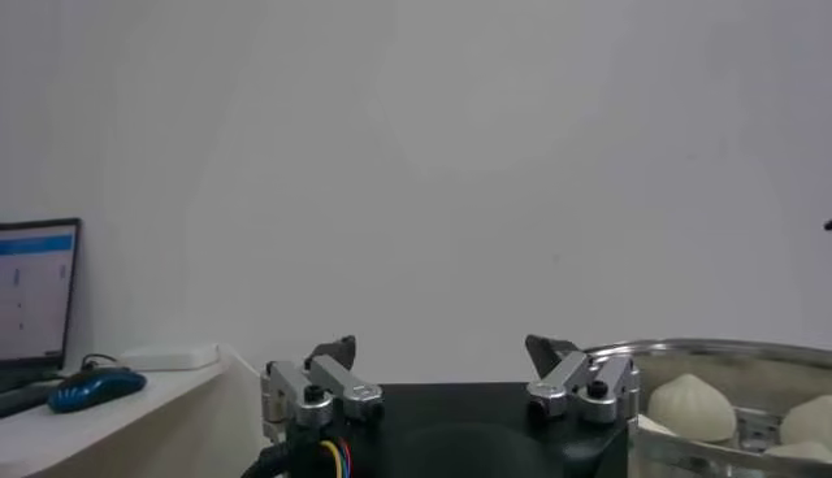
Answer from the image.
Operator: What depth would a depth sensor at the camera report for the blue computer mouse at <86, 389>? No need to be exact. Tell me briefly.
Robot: Depth: 18 inches.
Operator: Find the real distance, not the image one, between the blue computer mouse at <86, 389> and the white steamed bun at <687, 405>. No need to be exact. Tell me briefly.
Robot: 25 inches
